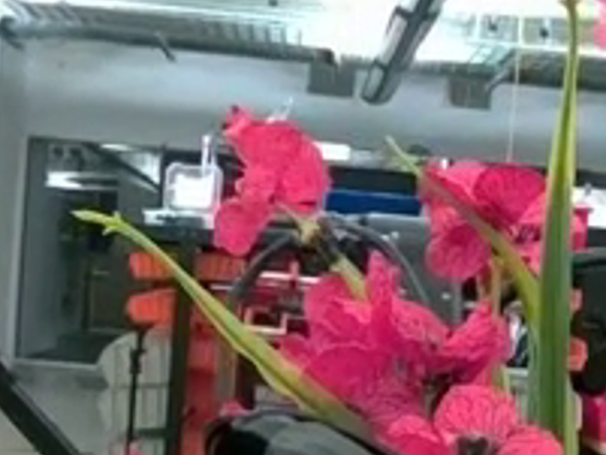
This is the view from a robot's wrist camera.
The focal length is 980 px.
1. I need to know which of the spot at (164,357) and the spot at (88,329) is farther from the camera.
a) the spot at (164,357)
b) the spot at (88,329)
b
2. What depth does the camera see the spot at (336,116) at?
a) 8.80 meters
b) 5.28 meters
b
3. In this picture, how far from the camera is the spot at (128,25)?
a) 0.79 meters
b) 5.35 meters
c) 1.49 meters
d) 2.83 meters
b
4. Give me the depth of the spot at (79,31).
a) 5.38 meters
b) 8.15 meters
a
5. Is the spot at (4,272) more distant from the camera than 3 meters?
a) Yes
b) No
a
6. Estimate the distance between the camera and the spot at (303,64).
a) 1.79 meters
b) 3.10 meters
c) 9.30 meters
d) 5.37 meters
d
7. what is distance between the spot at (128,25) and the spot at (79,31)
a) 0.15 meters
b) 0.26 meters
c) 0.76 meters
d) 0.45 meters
b
